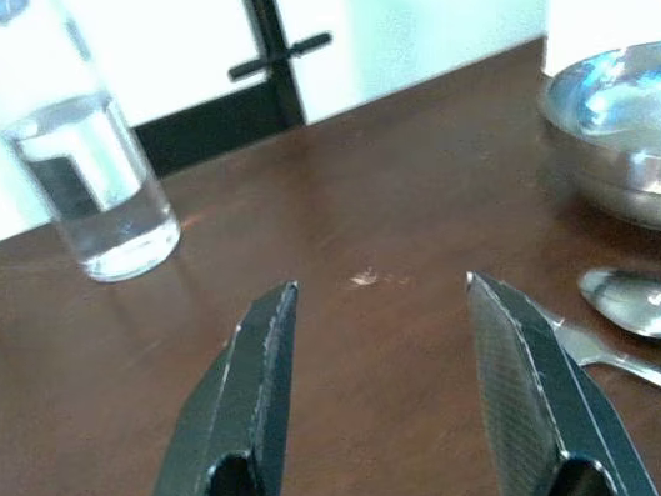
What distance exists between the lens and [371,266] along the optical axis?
0.30 m

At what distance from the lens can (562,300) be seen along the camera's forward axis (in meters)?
0.25

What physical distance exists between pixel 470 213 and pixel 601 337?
4.60 inches

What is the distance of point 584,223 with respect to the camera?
289mm

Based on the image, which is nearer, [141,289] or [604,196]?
[604,196]

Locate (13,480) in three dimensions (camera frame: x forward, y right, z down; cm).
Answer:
(23.2, -14.0, 10.3)

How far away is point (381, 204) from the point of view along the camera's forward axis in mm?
350

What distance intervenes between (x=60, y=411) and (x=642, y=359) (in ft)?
0.89

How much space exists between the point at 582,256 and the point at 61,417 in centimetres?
27.7

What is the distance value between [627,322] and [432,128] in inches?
9.67

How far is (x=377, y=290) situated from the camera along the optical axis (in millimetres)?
282

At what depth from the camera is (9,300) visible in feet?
1.15

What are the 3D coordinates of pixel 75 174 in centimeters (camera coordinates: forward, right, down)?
(29.1, -14.4, -4.2)

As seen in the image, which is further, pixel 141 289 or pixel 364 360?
pixel 141 289

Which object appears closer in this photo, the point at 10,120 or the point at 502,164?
the point at 10,120

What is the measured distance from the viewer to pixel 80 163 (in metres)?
0.29

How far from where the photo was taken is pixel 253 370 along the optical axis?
0.257ft
